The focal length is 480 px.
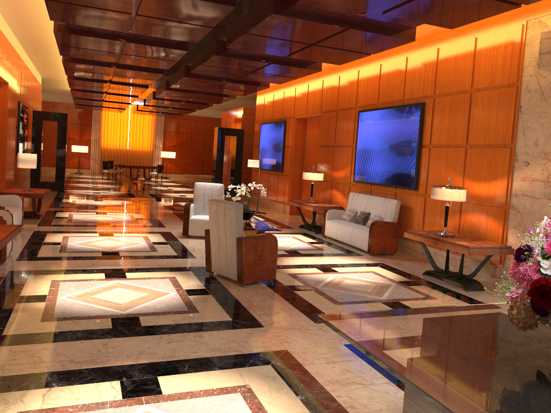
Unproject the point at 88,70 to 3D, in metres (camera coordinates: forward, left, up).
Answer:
(11.22, 4.40, 2.76)

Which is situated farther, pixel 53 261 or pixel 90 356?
pixel 53 261

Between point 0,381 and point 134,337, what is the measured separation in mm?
1009

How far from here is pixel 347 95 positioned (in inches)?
402

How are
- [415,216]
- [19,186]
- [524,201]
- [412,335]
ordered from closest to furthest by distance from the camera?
[412,335] < [524,201] < [415,216] < [19,186]

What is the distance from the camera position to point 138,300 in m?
4.73

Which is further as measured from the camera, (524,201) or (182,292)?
(524,201)

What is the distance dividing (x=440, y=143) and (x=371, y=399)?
5.27 m

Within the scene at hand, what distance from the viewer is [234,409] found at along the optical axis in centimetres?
281

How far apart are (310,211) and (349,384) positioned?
30.5 feet

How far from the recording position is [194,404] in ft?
9.29

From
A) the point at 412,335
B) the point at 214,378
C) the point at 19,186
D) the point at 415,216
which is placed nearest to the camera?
the point at 412,335

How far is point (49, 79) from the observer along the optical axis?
2004 cm

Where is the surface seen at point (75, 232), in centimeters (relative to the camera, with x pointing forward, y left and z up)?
(820, 344, -78)

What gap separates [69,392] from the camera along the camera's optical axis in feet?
9.44

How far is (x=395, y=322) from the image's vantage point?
2277mm

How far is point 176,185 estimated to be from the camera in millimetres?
21477

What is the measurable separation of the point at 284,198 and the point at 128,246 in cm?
641

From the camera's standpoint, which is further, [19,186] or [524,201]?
[19,186]

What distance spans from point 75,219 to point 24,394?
737 cm

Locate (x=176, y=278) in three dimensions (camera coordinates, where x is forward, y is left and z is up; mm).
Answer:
(5659, 1172, -1079)

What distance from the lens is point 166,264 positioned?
6.33 metres

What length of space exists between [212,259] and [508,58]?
467 centimetres
